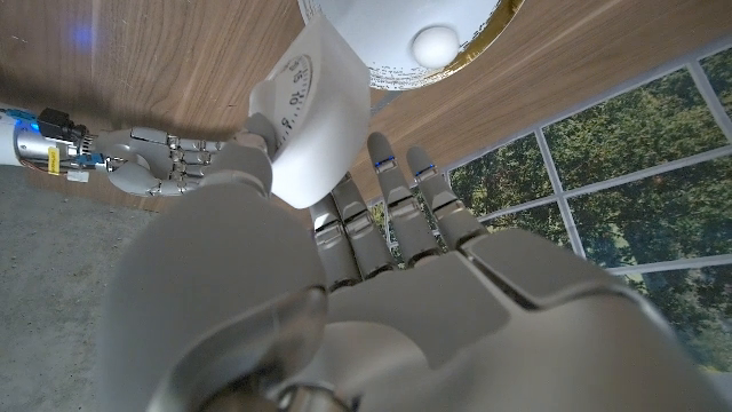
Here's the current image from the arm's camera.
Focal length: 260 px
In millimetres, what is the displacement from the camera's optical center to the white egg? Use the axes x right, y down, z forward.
(96, -189, 320)

